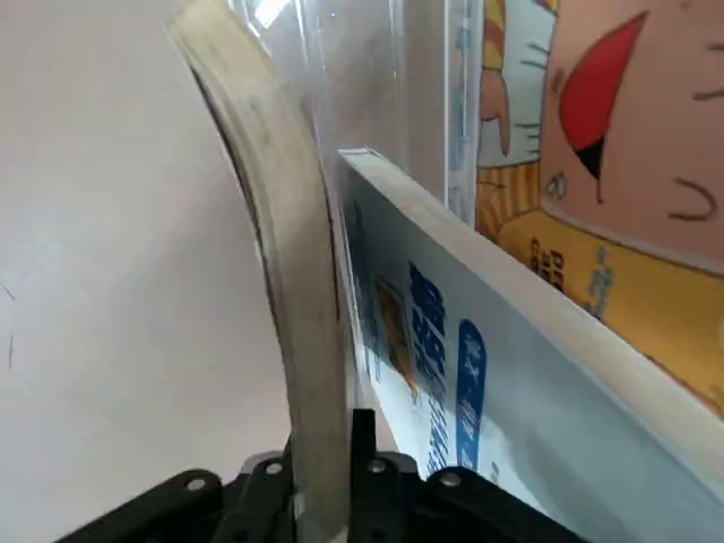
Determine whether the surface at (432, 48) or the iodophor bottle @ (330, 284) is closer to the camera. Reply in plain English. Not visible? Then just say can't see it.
can't see it
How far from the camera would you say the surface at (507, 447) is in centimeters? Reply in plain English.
The surface at (507, 447) lies at roughly 13 centimetres from the camera.
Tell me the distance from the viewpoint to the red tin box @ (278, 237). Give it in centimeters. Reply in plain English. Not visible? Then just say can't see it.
can't see it
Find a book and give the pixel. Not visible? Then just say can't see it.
(296, 283)
